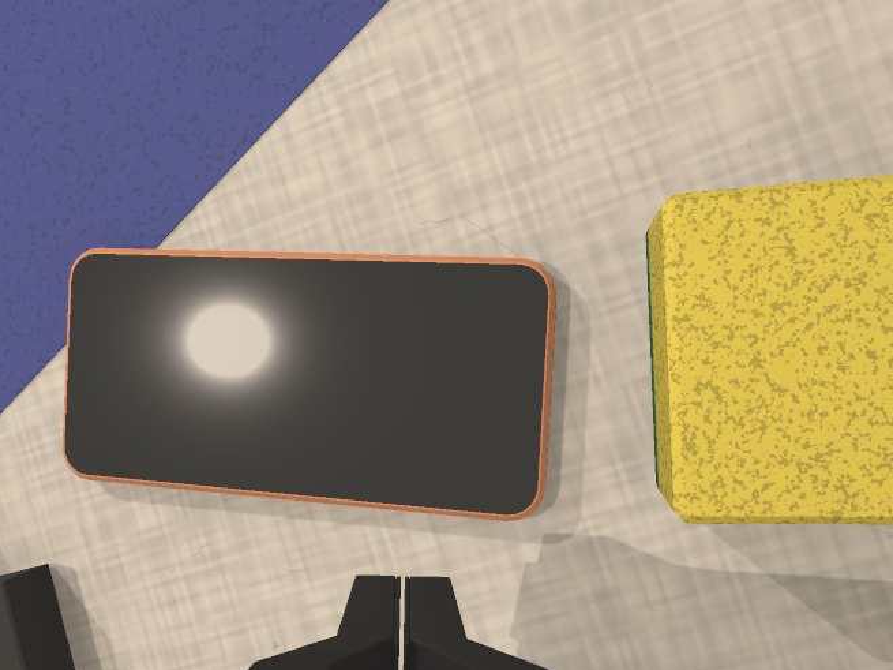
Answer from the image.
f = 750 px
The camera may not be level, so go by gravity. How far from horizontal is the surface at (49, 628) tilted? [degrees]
90°
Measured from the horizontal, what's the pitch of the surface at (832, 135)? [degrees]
0°
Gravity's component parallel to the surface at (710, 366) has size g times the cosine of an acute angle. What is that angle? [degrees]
90°
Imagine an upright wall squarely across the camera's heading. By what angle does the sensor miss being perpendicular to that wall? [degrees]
9°
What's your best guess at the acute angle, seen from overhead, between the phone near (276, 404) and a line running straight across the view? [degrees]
3°
